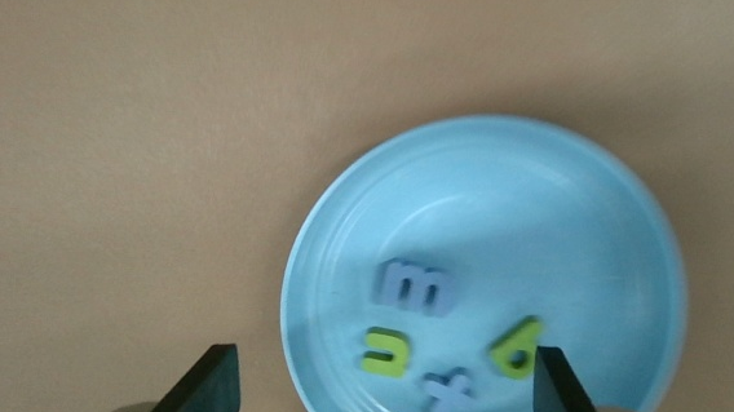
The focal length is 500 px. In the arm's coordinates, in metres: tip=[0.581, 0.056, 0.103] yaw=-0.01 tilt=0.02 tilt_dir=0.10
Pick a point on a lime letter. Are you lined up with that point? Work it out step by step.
Lime letter: pixel (385, 353)
Spot straight below the gripper: (394, 287)
Offset right in the image ~ -0.007 m
Offset up in the image ~ -0.039 m
Image right, in the arm's axes = (cos(yaw), sin(yaw)) = (cos(-0.01), sin(-0.01)) = (1.000, -0.010)
Image up, in the arm's axes = (-sin(yaw), cos(yaw)) = (0.010, 1.000)
Move = offset right * image right + offset up * image up = -0.007 * (1.000, -0.010) + (-0.039) * (0.010, 1.000) = (-0.007, -0.039) m
Goal = tip + move = (0.581, 0.056) + (-0.007, -0.039) = (0.574, 0.017) m
Distance to move = sqrt((-0.007)**2 + (-0.039)**2) = 0.040 m
Lined up (within 0.02 m)? 0.040 >= 0.02, so no
